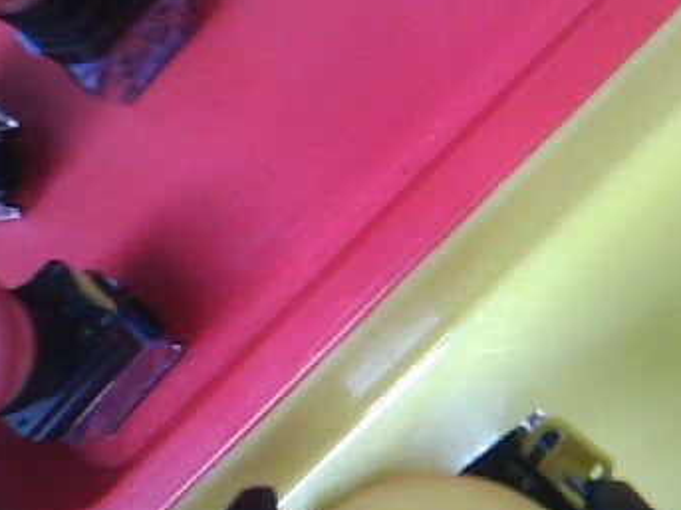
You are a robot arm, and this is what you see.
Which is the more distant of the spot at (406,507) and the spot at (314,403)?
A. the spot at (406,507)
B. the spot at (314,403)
B. the spot at (314,403)
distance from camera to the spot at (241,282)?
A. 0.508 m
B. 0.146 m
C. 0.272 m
C. 0.272 m
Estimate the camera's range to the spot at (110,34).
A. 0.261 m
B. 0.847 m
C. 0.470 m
A. 0.261 m
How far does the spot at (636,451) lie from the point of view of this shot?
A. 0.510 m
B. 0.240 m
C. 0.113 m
B. 0.240 m
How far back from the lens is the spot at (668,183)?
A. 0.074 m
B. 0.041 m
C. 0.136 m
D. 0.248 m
D. 0.248 m
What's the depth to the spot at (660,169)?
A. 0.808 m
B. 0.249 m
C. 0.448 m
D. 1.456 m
B. 0.249 m
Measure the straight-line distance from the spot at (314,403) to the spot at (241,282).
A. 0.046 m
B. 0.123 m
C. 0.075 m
A. 0.046 m
